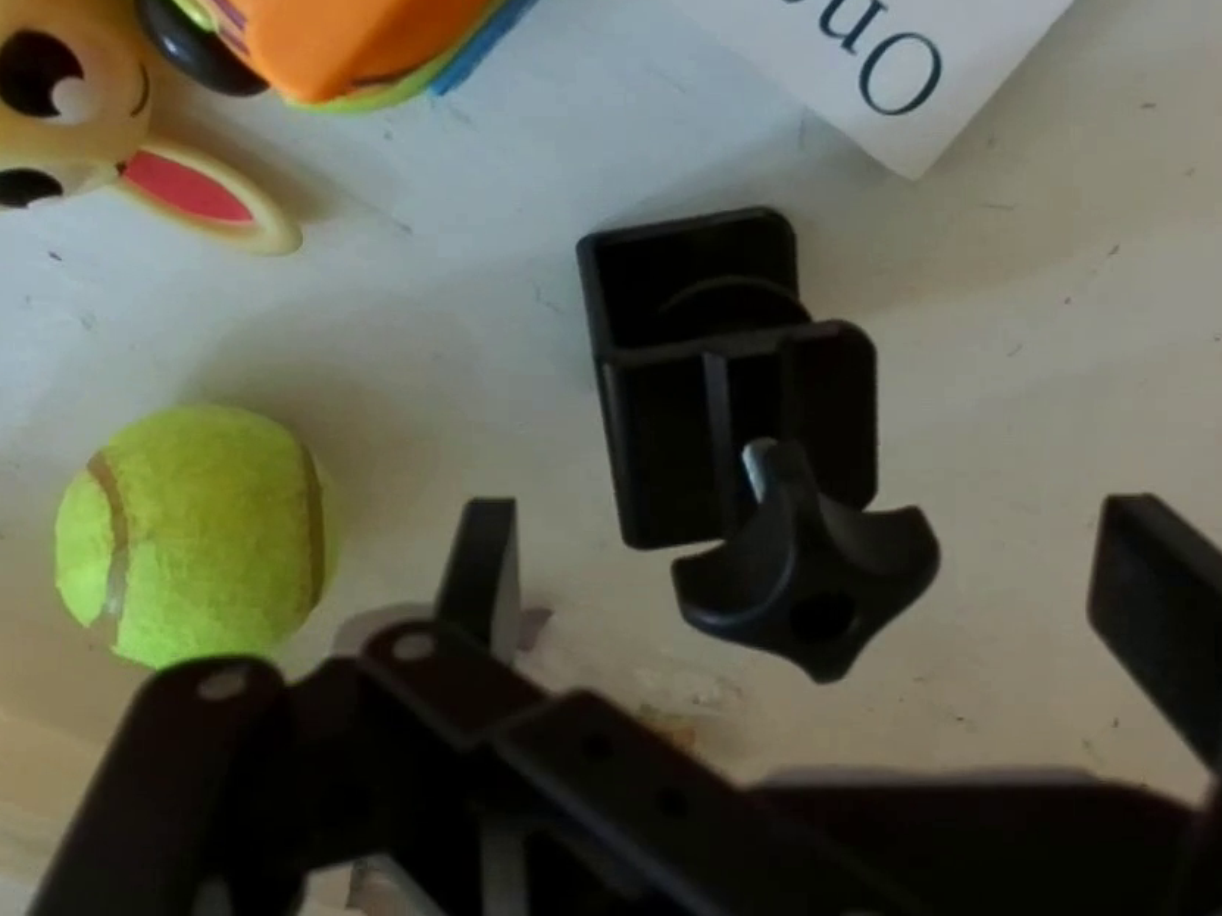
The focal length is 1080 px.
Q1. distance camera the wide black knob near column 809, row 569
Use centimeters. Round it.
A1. 16 centimeters

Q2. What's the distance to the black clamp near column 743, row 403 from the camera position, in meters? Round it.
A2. 0.20 meters

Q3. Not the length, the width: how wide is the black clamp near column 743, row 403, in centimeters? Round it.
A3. 5 centimeters

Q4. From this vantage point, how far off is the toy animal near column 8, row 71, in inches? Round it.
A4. 7 inches

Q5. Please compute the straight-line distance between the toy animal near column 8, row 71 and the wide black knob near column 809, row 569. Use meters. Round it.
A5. 0.16 meters

